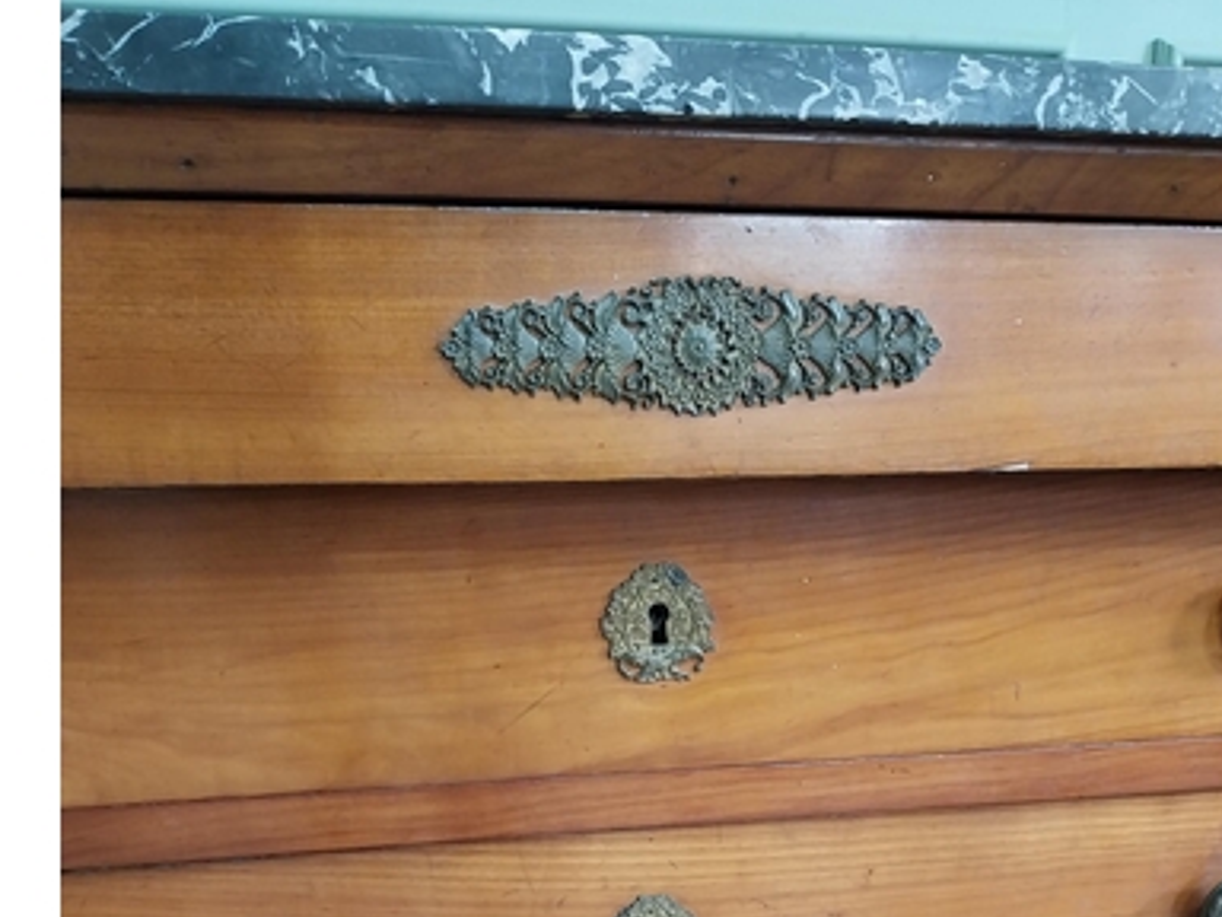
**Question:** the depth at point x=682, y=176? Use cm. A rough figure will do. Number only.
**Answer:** 95

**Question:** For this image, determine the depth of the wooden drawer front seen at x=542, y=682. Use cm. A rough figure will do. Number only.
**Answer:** 108

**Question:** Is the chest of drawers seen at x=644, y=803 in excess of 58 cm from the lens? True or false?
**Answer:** True

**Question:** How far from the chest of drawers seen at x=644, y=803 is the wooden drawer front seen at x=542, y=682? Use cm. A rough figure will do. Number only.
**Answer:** 10

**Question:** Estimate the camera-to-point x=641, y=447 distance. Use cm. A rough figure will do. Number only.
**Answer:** 98

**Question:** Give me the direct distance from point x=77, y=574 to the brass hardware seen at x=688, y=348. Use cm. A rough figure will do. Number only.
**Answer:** 35

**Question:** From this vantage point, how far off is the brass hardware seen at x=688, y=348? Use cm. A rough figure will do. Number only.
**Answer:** 98

